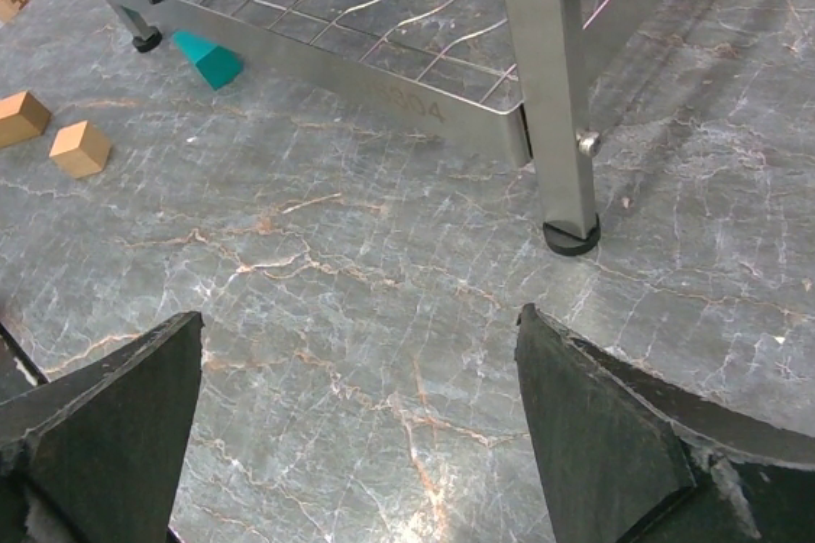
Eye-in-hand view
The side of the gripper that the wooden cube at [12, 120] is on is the left.
